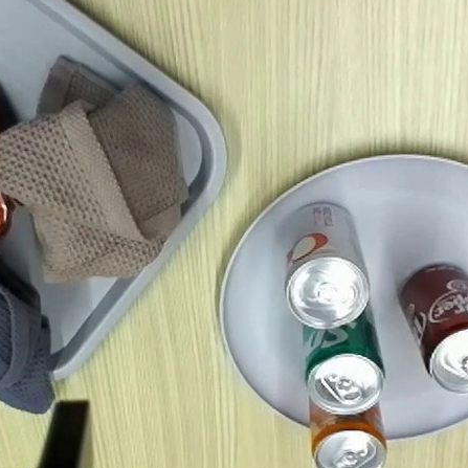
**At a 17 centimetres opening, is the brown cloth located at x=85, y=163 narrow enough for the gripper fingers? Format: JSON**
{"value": true}

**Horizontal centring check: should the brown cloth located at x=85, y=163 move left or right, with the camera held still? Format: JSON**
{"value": "right"}

